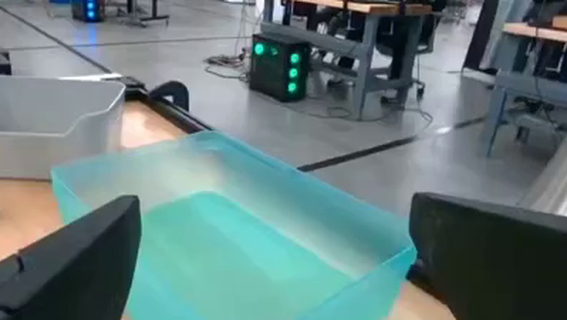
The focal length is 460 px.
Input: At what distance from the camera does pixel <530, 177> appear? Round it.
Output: Roughly 2.79 metres.
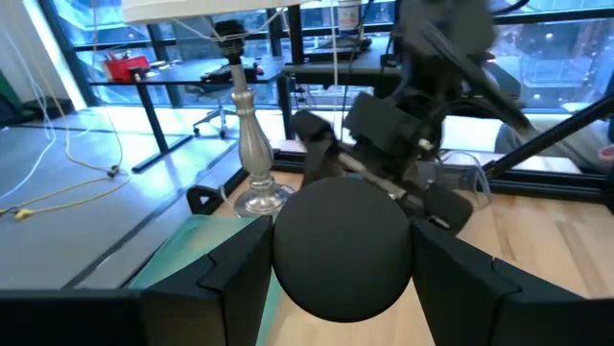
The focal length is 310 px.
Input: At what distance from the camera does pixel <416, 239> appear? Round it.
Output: Roughly 0.09 metres.
